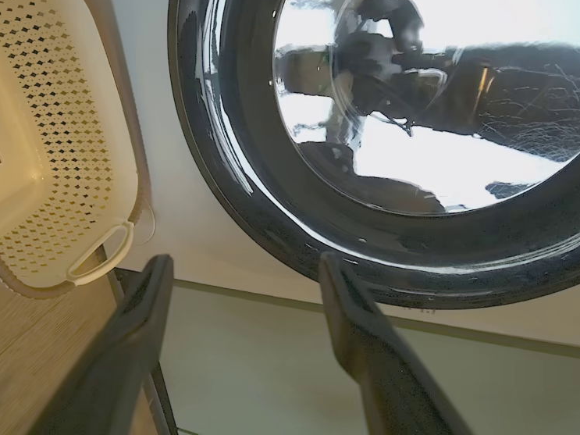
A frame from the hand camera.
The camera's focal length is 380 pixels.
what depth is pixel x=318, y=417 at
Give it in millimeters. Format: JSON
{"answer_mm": 637}

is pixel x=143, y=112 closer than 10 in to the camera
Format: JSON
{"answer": false}

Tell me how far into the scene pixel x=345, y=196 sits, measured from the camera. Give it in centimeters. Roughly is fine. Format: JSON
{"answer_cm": 44}

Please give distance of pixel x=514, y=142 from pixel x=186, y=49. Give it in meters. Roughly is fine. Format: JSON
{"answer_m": 0.33}

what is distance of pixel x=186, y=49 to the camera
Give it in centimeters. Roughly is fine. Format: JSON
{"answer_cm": 36}

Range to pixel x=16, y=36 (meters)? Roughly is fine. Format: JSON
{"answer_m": 0.39}

